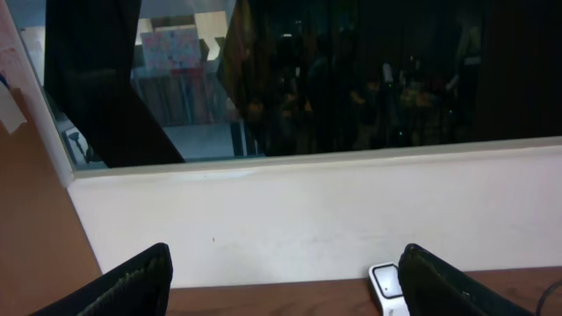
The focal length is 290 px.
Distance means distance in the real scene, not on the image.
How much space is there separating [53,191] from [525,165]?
1.168m

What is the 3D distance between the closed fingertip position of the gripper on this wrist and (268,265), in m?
0.765

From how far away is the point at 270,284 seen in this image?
0.828m

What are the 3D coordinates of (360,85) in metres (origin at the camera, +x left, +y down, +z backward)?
(-0.181, -0.172, -0.668)

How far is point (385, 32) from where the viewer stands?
62.5cm

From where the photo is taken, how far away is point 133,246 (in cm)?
79.3

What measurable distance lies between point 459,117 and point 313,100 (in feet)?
1.201

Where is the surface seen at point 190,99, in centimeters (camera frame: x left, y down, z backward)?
(22.0, -14.1, -67.8)

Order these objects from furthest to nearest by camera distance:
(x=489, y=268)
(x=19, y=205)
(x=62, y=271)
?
1. (x=489, y=268)
2. (x=62, y=271)
3. (x=19, y=205)

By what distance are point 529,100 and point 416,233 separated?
42.6 cm

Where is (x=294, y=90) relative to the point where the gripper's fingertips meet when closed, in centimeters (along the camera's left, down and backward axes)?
(-2.8, -19.4, -57.7)

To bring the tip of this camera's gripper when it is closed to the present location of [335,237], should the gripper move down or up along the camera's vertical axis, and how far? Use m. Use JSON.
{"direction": "down", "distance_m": 0.179}

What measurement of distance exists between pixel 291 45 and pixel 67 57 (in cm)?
51.1

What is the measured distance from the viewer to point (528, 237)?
78.1 cm

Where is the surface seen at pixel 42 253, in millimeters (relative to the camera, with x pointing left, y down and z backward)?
(546, 214, -640)

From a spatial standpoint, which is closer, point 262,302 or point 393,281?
point 393,281

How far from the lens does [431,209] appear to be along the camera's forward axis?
0.744 metres

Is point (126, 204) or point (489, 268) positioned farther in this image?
point (489, 268)

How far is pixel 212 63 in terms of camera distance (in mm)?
648

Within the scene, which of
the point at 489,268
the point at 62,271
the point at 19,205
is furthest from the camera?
the point at 489,268

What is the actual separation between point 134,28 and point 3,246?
0.516 meters

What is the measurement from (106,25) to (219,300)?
2.420ft

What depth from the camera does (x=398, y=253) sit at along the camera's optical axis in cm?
79.5

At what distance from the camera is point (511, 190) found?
0.727m

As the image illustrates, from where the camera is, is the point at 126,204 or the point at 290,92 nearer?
the point at 290,92

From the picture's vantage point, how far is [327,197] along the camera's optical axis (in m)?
0.727

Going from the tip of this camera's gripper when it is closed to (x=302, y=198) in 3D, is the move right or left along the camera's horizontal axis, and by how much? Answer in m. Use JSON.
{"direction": "right", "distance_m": 0.050}
